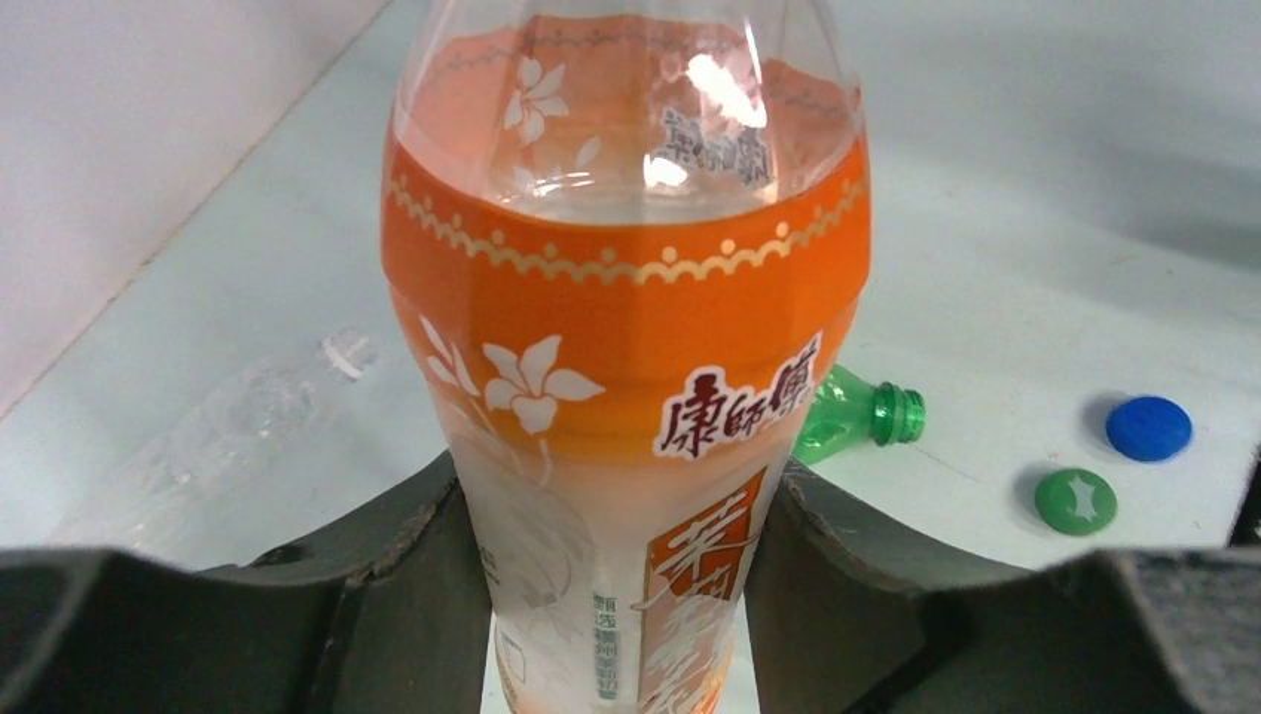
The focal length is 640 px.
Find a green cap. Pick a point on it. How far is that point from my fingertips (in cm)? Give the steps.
Where the fingertips would meet: at (624, 434), depth: about 14.9 cm
Green cap: at (1074, 499), depth: about 28.6 cm
Ahead = object depth - fingertip depth = 28.6 - 14.9 = 13.7 cm
Right of the fingertips: about 20.1 cm
Down from the fingertips: about 4.6 cm
Straight-line distance = sqrt(ahead^2 + right^2 + down^2) = sqrt(13.7^2 + 20.1^2 + 4.6^2) = 24.8 cm
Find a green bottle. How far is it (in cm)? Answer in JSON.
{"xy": [860, 412], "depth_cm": 31.0}
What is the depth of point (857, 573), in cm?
6.9
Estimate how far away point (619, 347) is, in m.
0.062
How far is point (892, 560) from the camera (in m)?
0.071
